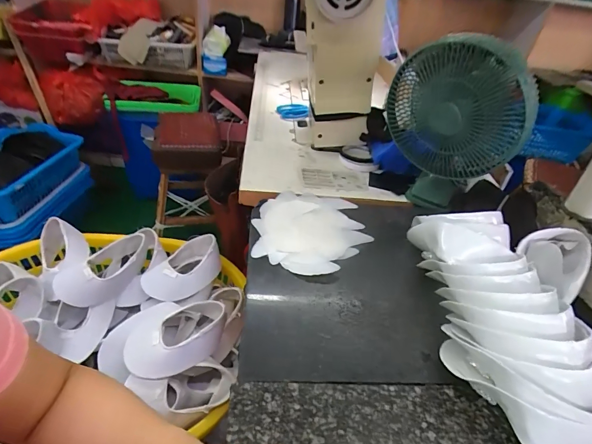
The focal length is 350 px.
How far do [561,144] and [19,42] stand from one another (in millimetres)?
2346

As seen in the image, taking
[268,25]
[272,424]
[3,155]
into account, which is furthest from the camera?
[268,25]

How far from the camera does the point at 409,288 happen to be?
52.1cm

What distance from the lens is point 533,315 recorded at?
14.00 inches

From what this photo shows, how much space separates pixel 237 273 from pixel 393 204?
1.256ft

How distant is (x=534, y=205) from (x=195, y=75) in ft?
5.477

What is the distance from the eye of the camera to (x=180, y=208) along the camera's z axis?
1594 millimetres

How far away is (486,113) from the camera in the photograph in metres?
0.506

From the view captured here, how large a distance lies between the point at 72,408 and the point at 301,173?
24.27 inches

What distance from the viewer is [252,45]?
1.915 meters

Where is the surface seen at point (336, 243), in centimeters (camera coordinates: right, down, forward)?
(6.7, 3.4, 57.6)

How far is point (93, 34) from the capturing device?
5.257 feet

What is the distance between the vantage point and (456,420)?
371mm

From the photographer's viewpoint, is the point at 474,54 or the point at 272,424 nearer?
the point at 272,424

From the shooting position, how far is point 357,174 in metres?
0.823

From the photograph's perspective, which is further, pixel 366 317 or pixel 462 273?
pixel 366 317

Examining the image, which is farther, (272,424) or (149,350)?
(149,350)

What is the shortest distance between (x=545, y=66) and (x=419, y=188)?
121.0cm

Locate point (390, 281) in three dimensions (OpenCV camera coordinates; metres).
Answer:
(0.144, 0.090, 0.534)

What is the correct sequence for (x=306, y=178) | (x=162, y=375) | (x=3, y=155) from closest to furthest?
(x=162, y=375) < (x=306, y=178) < (x=3, y=155)

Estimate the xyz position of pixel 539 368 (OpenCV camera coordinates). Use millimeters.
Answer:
(235, 142, 339)

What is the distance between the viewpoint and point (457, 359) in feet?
1.322

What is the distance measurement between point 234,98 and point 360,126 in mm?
1459
